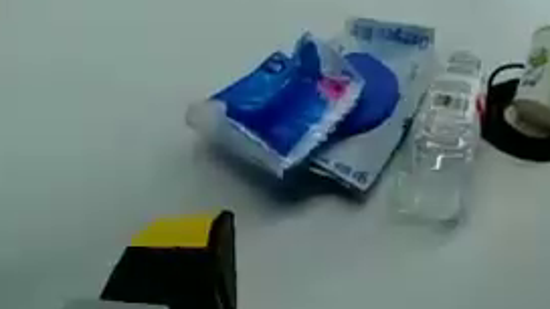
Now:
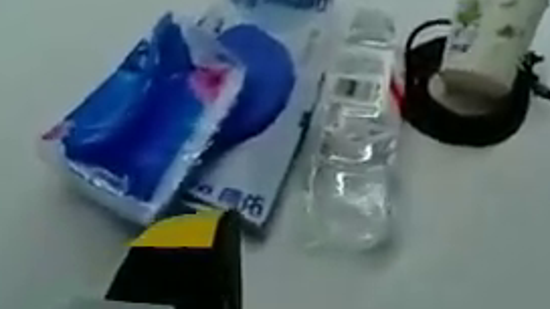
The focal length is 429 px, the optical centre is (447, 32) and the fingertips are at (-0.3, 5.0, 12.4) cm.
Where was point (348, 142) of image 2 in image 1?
[443, 135]
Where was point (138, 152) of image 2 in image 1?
[277, 126]
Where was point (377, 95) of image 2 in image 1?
[466, 107]
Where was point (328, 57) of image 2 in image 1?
[427, 82]
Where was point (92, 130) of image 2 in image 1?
[246, 102]
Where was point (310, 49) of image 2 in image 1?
[413, 76]
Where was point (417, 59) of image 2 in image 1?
[496, 93]
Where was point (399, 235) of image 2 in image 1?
[469, 219]
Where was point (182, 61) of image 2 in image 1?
[314, 70]
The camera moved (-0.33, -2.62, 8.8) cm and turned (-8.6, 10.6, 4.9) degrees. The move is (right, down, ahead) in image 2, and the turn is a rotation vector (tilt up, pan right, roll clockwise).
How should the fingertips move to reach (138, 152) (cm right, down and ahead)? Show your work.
Match in image 1: (277, 126)
Lens distortion: too large to triangulate
Depth by eye ≈ 18.0 cm
Right of the camera ≈ -16.7 cm
Down from the camera ≈ 6.5 cm
Offset = (right, down, depth) - fingertips = (-16.7, 6.5, 18.0) - (-0.3, 5.0, 12.4) = (-16.4, 1.5, 5.6) cm
Between the fingers? no
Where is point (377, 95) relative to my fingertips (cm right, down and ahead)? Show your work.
Match in image 1: (466, 107)
Lens distortion: small
With the camera's turn undone = (466, 107) rotated by (8.6, -10.6, -4.9) degrees = (390, 44)
Parallax in y = 44 - 95 = -51 px
Pixels from centre = 44 - 32 = 12 px
Depth = (focal length * move down - pixels from centre * move ahead) / parallax = (429 * (-2.62) - 12 * 8.8) / (-51) = (-1123.98 - 105.6) / (-51) = -1229.58 / (-51) = 24.1 cm
Right of the camera ≈ -4.1 cm
Down from the camera ≈ 3.6 cm
Offset = (right, down, depth) - fingertips = (-4.1, 3.6, 24.1) - (-0.3, 5.0, 12.4) = (-3.8, -1.4, 11.7) cm
Between the fingers? no
